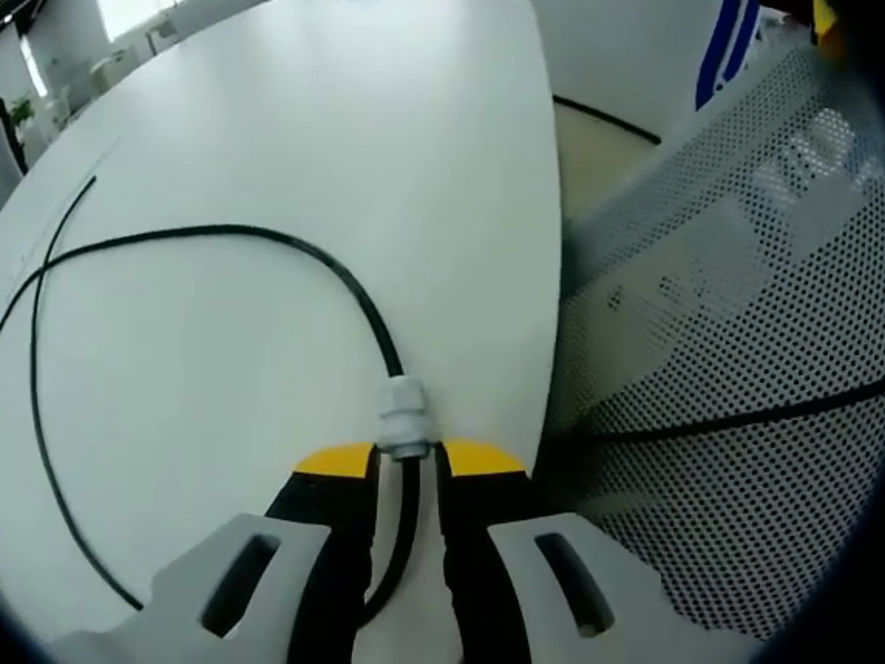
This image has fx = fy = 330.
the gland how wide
Around 2.0 centimeters, I'd say.

